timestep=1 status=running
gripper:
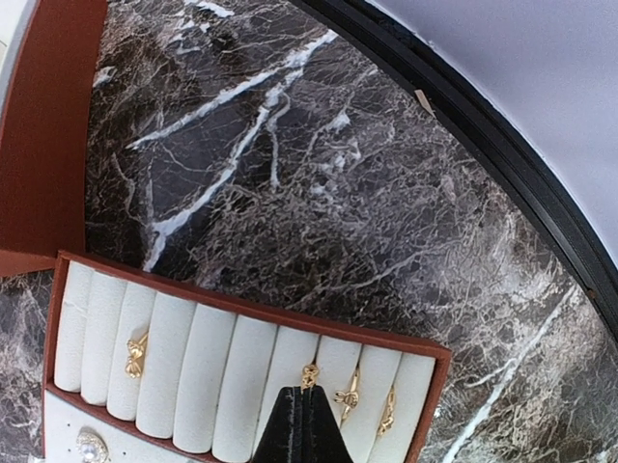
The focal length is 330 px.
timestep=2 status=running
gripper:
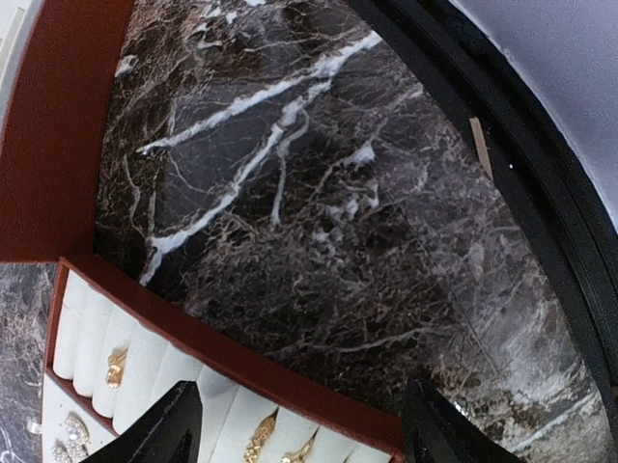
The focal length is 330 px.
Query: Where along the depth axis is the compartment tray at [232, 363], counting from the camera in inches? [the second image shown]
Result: 4.1 inches
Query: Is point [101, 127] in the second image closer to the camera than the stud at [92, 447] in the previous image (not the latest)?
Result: no
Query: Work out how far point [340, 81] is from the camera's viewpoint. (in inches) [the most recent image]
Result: 4.7 inches
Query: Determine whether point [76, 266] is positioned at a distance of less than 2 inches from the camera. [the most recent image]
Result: no
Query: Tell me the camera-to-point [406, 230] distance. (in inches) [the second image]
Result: 4.4 inches
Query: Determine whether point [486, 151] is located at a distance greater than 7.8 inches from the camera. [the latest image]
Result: no
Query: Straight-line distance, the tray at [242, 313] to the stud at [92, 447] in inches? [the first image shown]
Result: 3.5 inches
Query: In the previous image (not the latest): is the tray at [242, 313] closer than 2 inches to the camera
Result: no
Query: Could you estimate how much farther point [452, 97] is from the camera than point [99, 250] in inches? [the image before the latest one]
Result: 0.9 inches
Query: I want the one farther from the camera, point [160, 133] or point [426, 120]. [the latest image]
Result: point [160, 133]
